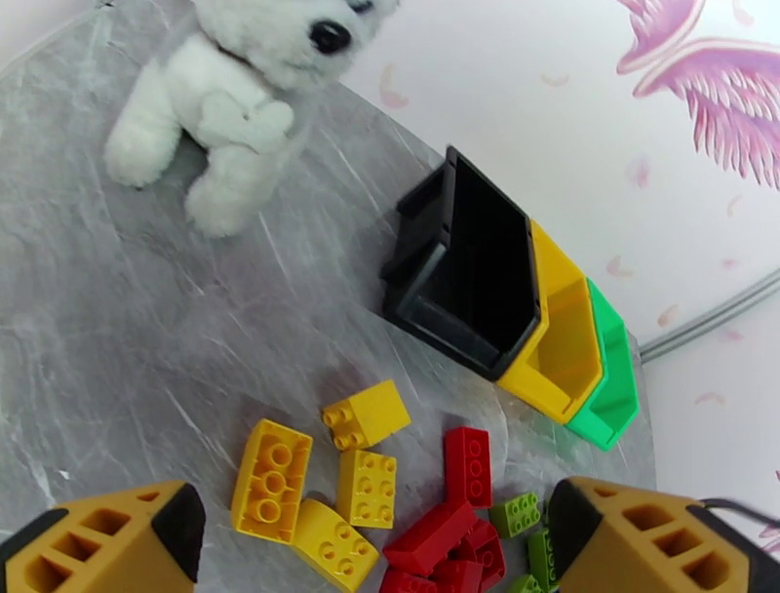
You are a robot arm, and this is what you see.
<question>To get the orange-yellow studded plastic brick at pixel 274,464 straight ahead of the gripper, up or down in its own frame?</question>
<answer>down</answer>
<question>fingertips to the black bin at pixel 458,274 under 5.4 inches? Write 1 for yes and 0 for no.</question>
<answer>0</answer>
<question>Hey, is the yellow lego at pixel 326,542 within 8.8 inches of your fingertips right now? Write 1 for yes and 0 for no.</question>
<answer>1</answer>
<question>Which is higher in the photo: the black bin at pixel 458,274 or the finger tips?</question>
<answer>the black bin at pixel 458,274</answer>
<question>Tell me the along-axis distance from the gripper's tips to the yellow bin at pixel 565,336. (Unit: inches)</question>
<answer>12.1 inches</answer>
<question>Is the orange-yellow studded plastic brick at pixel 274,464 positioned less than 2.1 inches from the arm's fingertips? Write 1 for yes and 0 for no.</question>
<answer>0</answer>
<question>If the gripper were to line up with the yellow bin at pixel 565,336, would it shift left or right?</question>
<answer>right</answer>
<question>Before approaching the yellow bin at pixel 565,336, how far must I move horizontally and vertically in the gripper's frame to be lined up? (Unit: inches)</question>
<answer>right: 8.4 inches, down: 5.8 inches</answer>
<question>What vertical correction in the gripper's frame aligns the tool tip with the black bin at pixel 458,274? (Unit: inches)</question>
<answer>down: 3.0 inches</answer>
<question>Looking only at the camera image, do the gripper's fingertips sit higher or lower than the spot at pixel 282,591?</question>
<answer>higher</answer>
